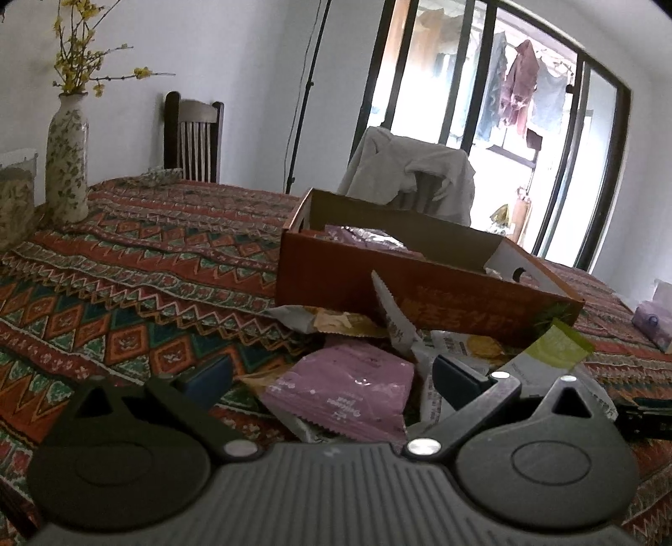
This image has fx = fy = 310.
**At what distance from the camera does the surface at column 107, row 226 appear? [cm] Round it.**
35 centimeters

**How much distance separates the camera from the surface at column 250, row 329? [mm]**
238 millimeters

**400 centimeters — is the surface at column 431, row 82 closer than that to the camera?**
Yep

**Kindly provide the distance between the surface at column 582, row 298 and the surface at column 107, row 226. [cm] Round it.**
60 centimeters

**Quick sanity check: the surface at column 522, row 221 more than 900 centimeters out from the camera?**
Nope

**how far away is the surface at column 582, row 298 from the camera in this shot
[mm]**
270 millimeters

